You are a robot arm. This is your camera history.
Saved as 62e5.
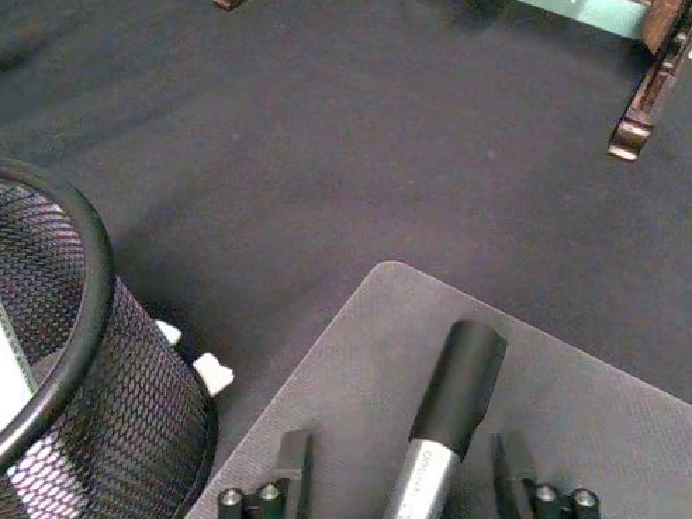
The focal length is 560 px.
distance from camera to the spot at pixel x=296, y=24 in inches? About 13.2 inches.
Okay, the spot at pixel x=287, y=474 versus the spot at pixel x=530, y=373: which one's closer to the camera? The spot at pixel x=287, y=474.
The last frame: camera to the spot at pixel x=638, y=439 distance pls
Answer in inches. About 7.1 inches.
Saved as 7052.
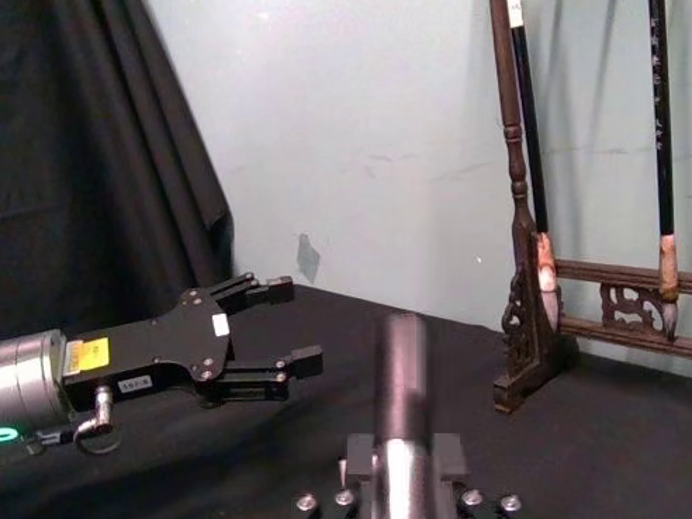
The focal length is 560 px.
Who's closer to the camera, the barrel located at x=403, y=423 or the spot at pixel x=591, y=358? The barrel located at x=403, y=423.
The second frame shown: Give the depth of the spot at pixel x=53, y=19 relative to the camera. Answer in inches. About 33.9 inches.
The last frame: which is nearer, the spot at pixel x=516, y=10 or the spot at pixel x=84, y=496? The spot at pixel x=516, y=10.
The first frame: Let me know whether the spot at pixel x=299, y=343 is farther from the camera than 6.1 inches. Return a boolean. True
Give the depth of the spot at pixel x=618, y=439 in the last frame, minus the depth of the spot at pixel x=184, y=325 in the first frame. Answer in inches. 5.3 inches.
